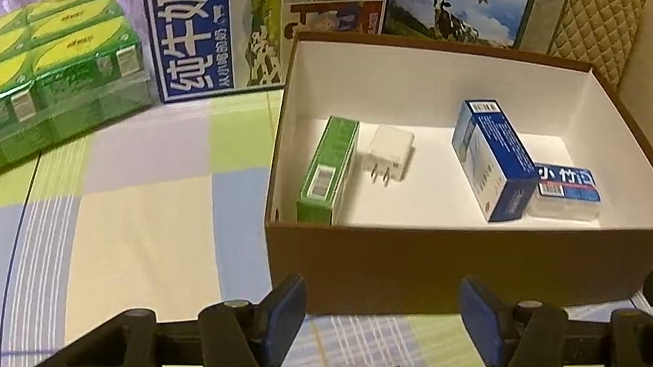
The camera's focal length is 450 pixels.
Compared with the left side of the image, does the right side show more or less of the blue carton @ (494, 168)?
More
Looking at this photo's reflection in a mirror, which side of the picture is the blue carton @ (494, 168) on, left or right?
Left
